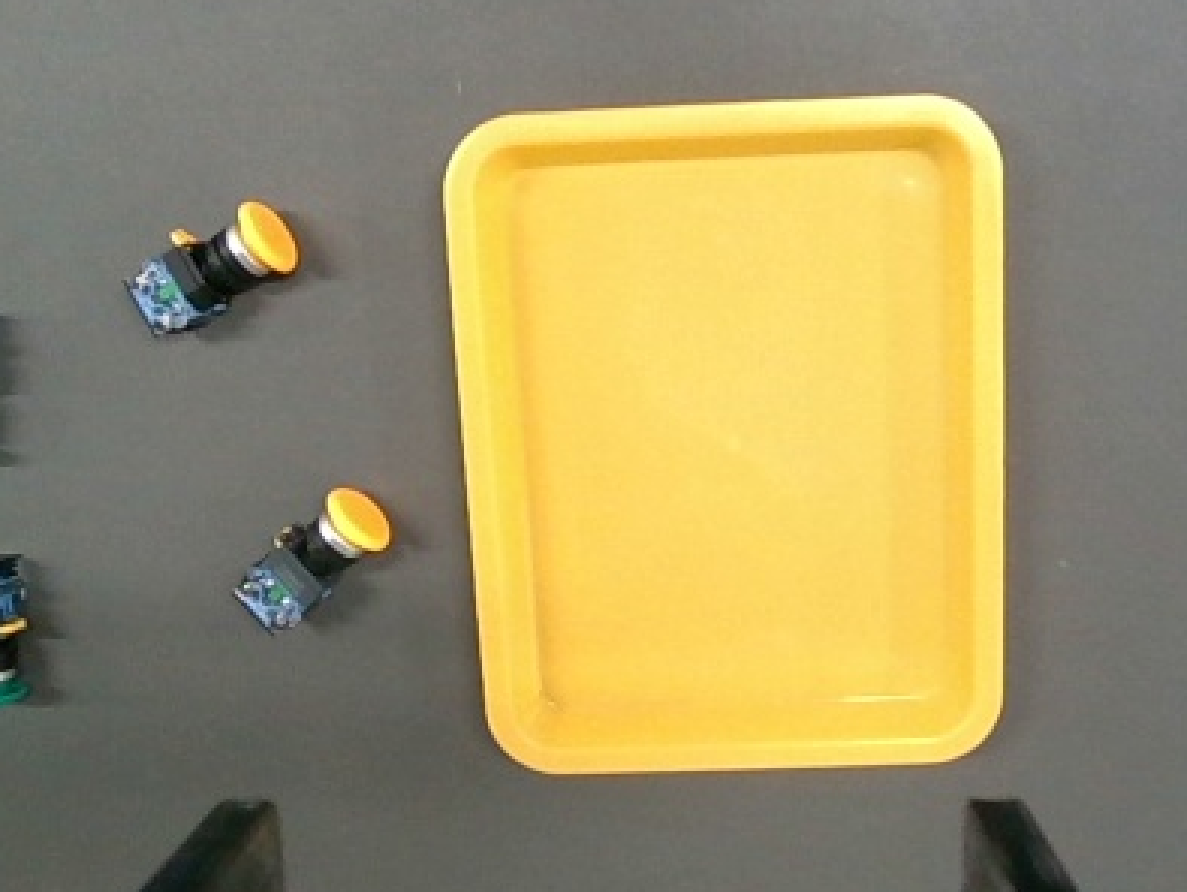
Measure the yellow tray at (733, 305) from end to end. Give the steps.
Actual size ≈ 33.1 cm
Endpoints: (721, 106), (742, 765)
Apparent size = √((742 - 721)² + (765 - 106)²) = 659 px
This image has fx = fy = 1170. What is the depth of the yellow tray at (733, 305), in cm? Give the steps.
Distance = focal length × actual size / apparent size = 1170 × 33.1 / 659 = 58.8 cm
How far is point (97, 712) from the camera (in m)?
0.646
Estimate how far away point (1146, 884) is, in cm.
63.6
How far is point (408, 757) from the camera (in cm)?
64.3
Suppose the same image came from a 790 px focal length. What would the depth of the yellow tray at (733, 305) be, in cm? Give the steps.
Distance = focal length × actual size / apparent size = 790 × 33.1 / 659 = 39.7 cm
